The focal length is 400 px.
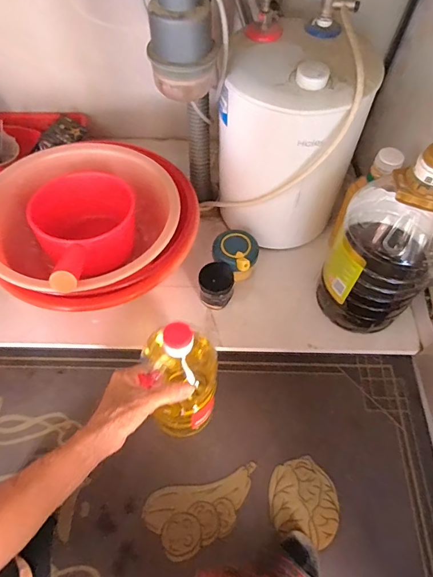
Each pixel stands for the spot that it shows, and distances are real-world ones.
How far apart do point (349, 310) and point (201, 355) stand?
0.279 m

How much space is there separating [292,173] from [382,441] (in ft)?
1.603

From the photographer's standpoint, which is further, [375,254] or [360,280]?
[360,280]

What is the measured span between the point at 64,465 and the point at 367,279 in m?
0.486

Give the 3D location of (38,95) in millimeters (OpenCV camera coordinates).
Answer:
(-436, -472, 975)

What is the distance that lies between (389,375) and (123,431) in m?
0.551

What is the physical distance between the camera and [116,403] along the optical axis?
0.441m

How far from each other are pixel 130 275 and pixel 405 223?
39.6 cm

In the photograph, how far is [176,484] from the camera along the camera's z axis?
0.680 metres

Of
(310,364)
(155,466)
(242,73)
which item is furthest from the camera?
(310,364)

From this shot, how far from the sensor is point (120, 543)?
64.2 centimetres

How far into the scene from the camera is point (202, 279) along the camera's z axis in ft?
2.323

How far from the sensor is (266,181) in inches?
26.10

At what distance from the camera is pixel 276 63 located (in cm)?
56.3

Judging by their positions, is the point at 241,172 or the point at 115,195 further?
the point at 115,195

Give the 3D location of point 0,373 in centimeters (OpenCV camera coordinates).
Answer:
(-41.9, 16.6, 77.8)

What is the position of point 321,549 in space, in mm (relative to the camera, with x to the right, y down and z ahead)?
(167, 417, 640)

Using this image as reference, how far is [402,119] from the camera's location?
0.705m

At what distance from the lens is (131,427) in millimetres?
431

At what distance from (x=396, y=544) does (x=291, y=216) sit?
0.567m

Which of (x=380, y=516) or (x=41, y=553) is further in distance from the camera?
(x=380, y=516)

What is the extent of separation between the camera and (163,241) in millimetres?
642

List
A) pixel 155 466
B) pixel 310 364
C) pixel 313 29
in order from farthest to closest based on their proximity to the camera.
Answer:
1. pixel 310 364
2. pixel 155 466
3. pixel 313 29
